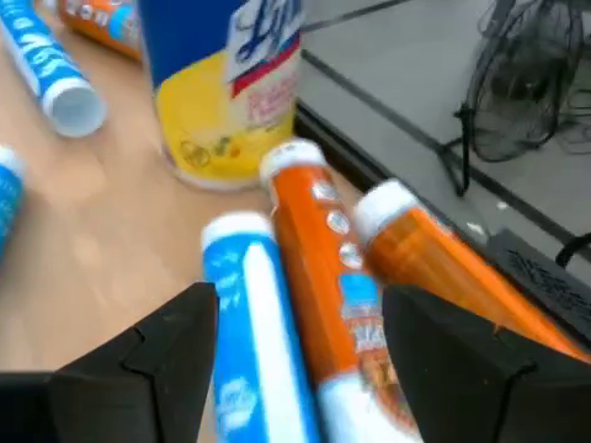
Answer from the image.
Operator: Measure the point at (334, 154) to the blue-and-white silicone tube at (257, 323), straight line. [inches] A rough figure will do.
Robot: 7
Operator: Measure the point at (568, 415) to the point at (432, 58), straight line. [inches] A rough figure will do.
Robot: 91
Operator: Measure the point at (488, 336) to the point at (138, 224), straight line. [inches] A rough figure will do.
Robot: 10
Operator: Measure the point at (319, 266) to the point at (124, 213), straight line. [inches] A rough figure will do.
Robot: 6
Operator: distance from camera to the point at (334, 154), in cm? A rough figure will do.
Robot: 33
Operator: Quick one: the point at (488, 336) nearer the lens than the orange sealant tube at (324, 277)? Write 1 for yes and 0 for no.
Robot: 1
